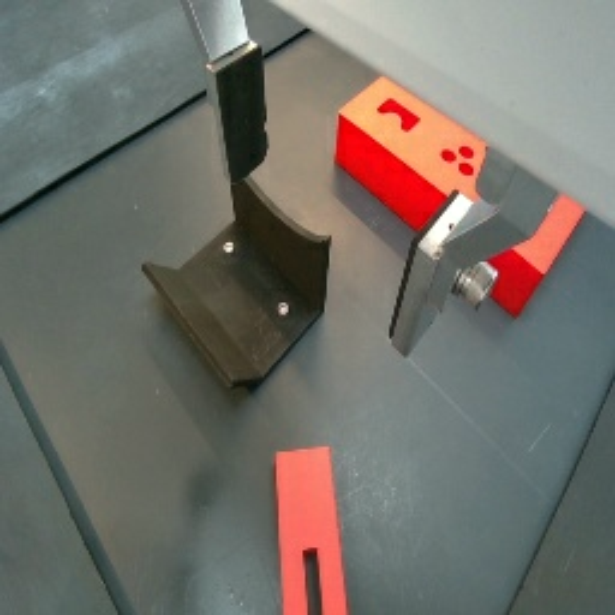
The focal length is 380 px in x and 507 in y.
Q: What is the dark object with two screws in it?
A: It looks like a bracket or cradle with raised sides.
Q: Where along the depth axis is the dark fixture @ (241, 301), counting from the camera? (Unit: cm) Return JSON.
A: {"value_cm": 33.9}
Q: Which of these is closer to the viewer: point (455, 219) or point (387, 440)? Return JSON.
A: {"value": "point (455, 219)"}
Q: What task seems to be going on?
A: Possibly gripping or placing parts with a robot
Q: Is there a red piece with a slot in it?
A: Yes, a flat-looking red piece at the bottom has a narrow slot.
